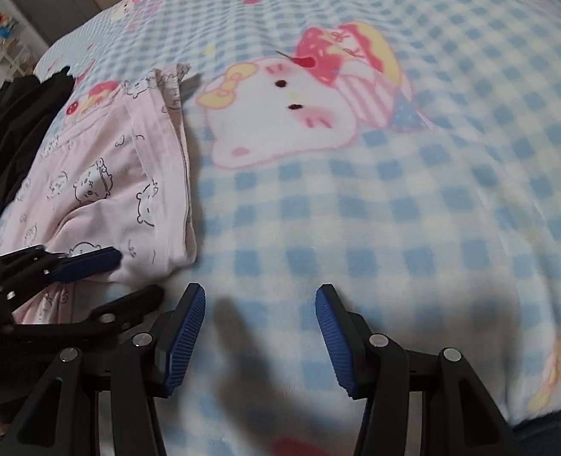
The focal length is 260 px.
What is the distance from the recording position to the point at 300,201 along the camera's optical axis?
0.14 meters

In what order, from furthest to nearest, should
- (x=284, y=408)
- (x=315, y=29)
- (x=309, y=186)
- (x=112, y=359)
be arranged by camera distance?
1. (x=315, y=29)
2. (x=309, y=186)
3. (x=284, y=408)
4. (x=112, y=359)

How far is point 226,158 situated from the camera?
0.18m

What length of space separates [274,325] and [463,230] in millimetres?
114

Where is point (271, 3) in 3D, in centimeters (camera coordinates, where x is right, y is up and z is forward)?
(-0.5, 34.9, 29.7)

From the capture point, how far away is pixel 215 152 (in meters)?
0.19

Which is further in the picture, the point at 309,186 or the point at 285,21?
the point at 285,21

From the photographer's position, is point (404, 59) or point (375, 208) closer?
point (375, 208)

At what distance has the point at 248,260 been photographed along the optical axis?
0.14 meters

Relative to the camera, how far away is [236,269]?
140 millimetres

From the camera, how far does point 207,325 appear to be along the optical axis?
0.435 ft

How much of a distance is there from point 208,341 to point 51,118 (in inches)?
22.69

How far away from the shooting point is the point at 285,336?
12.0cm

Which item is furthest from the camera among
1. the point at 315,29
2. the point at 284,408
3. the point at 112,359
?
the point at 315,29

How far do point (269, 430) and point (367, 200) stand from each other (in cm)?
13.4

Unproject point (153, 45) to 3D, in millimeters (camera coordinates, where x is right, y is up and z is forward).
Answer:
(-202, 305, 320)

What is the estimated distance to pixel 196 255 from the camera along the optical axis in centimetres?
15.3

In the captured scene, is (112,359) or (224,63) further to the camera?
(224,63)

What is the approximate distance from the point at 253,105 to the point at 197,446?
24.8 centimetres

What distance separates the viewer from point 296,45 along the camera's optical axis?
0.776ft

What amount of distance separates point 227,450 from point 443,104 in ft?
0.93

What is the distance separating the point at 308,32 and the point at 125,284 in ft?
1.02

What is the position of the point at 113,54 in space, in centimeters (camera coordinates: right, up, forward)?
(-29.0, 31.3, 32.1)
